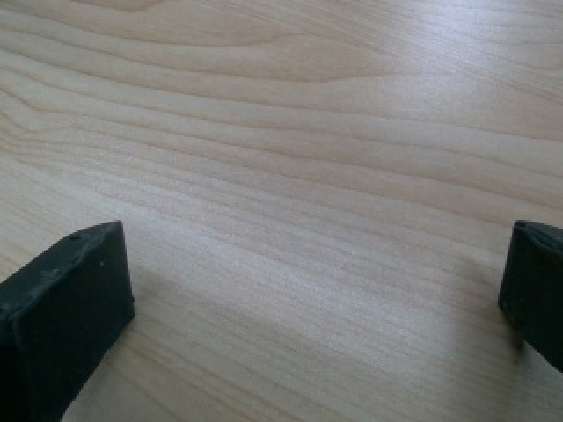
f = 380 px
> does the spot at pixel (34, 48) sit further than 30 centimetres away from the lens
Nope.
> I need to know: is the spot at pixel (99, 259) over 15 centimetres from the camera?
Nope.
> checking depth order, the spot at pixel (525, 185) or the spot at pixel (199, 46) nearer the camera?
It looks like the spot at pixel (525, 185) is nearer.
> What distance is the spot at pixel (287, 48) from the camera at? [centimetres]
The spot at pixel (287, 48) sits about 13.8 centimetres away.
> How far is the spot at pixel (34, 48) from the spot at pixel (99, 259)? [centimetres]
Straight line: 11.1 centimetres.
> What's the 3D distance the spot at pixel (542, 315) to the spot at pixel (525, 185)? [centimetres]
Roughly 5.2 centimetres in a straight line.
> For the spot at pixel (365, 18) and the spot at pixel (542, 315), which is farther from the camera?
The spot at pixel (365, 18) sits farther back.
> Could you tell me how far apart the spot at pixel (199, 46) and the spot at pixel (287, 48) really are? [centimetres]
3.2 centimetres
